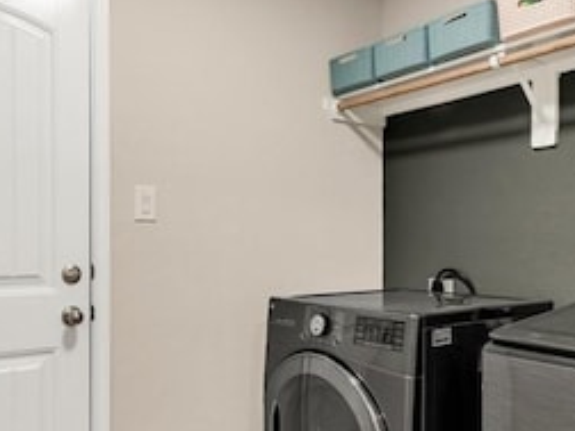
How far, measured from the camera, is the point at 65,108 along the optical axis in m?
2.08

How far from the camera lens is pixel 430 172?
8.73 ft

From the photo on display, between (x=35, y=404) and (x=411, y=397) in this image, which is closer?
(x=411, y=397)

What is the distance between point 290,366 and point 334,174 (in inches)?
37.7

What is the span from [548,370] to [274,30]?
5.93 ft

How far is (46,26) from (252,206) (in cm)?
90

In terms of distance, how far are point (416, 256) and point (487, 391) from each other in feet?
4.53

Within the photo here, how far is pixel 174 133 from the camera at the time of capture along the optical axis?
7.57ft

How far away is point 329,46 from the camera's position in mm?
2766

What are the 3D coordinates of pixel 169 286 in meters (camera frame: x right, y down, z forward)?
(-0.41, 0.26, 2.25)

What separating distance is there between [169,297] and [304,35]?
119 cm

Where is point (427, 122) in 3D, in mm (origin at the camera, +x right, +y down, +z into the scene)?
(574, -367, 2693)

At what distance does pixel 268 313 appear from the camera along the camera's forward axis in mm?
2294

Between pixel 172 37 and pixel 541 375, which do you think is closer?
pixel 541 375

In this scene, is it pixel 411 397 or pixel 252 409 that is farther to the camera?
pixel 252 409

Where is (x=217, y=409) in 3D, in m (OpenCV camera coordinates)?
(-0.26, 0.73, 2.32)

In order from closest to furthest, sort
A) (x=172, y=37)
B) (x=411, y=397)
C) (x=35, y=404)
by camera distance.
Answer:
(x=411, y=397) → (x=35, y=404) → (x=172, y=37)

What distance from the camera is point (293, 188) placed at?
8.50 ft

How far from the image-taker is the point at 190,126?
7.71 ft

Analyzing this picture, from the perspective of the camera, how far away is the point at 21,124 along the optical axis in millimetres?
2002

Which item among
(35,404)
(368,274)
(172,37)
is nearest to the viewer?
(35,404)

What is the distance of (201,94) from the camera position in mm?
2388

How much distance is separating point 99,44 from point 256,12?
66 centimetres
